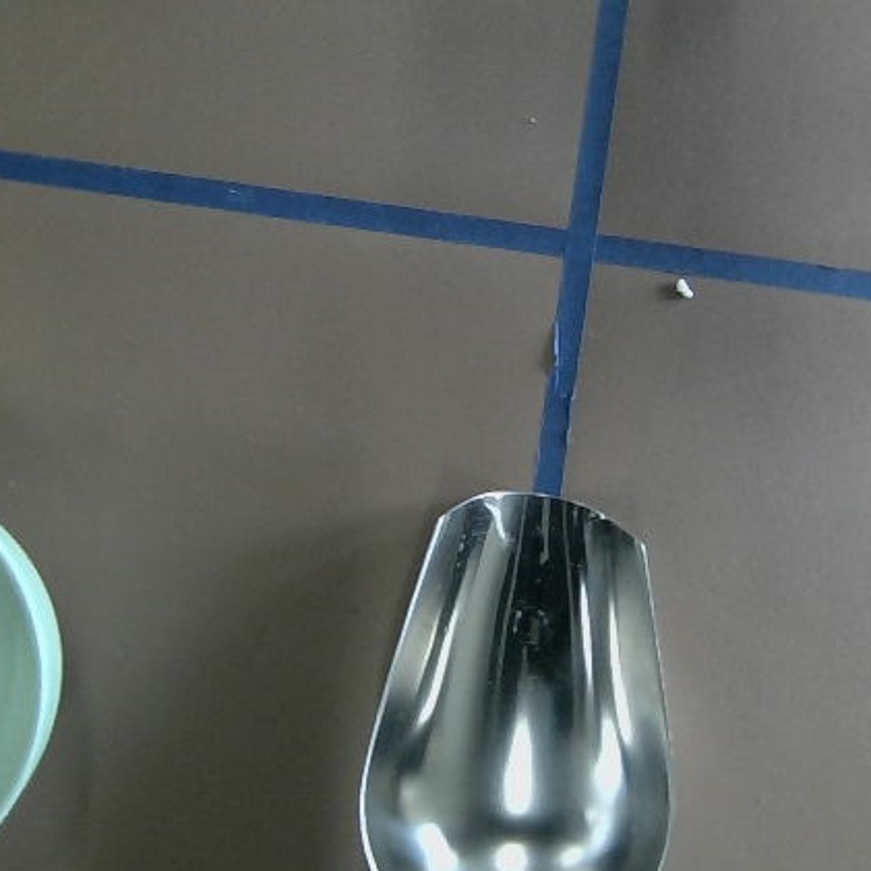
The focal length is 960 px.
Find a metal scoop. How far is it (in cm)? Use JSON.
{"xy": [516, 785], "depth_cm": 31.1}
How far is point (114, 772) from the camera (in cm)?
33.4
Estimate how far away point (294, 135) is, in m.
0.34
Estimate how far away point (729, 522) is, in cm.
33.8
